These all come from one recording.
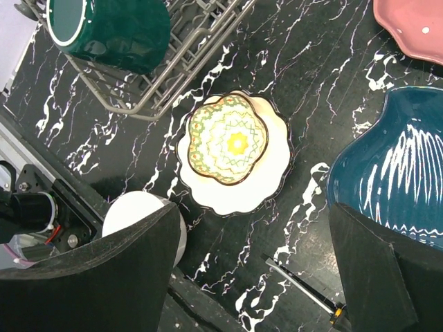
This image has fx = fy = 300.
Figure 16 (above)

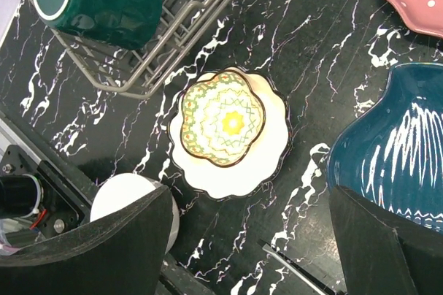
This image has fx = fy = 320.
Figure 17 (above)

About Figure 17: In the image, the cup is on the left.
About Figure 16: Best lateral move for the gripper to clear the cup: right.
